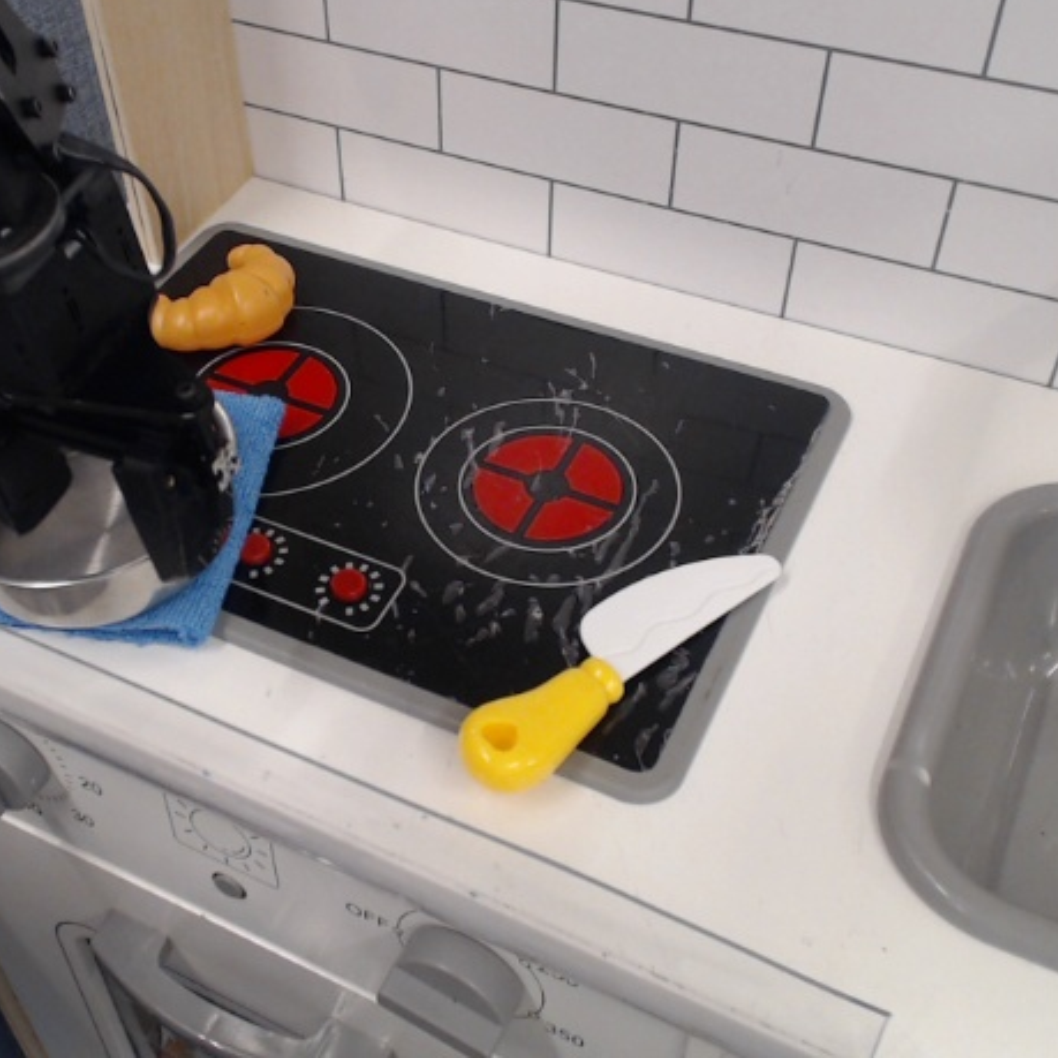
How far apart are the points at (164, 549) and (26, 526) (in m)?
0.061
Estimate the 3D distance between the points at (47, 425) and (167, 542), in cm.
4.6
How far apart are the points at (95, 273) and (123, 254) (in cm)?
1.1
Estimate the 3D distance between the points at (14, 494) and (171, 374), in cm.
8.3
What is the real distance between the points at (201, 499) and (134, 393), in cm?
4.9
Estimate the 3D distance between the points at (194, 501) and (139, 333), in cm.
5.0
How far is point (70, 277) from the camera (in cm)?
34.8
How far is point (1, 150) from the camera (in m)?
0.317
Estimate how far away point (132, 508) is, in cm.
37.1
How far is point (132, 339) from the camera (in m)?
0.368
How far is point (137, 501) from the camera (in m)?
0.367
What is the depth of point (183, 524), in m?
0.372
